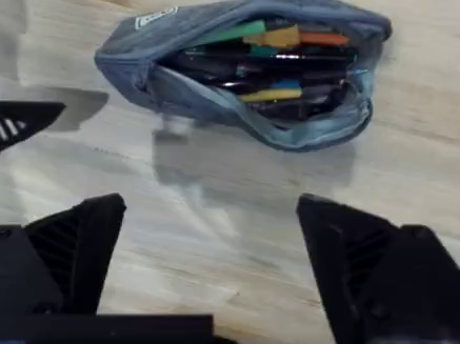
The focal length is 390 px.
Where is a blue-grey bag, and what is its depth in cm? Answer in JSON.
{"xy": [182, 82], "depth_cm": 28.5}
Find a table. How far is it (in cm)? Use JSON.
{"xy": [455, 152], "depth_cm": 36.6}
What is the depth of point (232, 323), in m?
0.436
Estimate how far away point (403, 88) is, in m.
0.355
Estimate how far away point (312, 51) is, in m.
0.323
